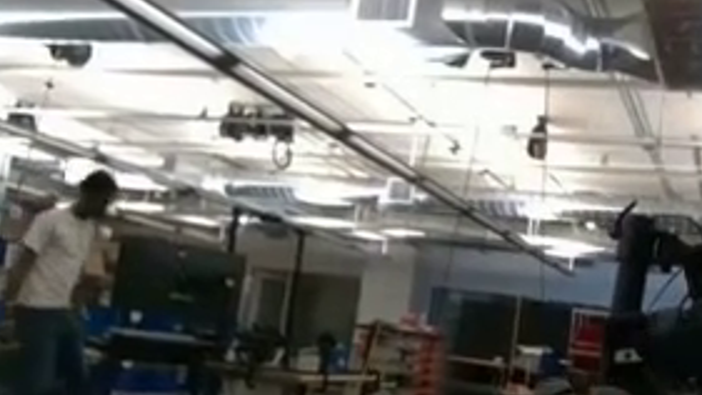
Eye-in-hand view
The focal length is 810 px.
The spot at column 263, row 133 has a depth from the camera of 5.50 m.
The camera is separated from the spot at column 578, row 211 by 5.14 m.
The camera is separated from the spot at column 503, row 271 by 5.43 m.
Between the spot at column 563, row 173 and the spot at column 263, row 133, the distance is 1.95 m.
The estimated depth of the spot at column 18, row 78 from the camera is 5.82 m.
